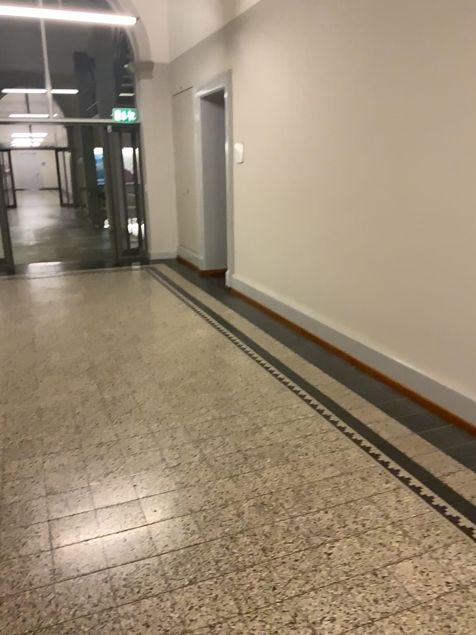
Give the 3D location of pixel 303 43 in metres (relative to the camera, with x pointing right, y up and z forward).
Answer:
(0.56, 2.33, 4.51)

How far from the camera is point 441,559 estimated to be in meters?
2.09

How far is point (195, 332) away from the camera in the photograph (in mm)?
4841

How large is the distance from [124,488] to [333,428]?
1.24 metres

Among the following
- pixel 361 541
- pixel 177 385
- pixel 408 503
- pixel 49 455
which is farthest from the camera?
pixel 177 385

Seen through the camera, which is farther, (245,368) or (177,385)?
(245,368)

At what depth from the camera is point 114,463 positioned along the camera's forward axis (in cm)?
277

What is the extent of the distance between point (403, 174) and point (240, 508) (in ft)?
7.65

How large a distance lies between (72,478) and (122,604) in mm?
876

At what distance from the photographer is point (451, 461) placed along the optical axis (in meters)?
2.75

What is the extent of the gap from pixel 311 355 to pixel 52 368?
2005 millimetres

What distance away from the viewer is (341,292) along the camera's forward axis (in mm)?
4358

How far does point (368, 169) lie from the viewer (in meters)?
3.82

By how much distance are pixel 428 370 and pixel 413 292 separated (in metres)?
0.51

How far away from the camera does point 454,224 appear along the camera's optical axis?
3.07 metres

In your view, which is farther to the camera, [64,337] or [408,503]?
[64,337]

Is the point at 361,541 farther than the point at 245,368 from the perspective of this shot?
No

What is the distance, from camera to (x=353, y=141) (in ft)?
13.0

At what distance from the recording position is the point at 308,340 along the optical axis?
15.2 ft

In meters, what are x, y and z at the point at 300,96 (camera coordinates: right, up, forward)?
(0.55, 1.93, 4.64)

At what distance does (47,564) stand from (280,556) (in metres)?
0.91

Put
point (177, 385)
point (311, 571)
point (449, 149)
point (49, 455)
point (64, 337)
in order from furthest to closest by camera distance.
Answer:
1. point (64, 337)
2. point (177, 385)
3. point (449, 149)
4. point (49, 455)
5. point (311, 571)

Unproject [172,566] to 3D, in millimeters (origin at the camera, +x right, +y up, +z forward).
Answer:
(-252, -961, 2069)
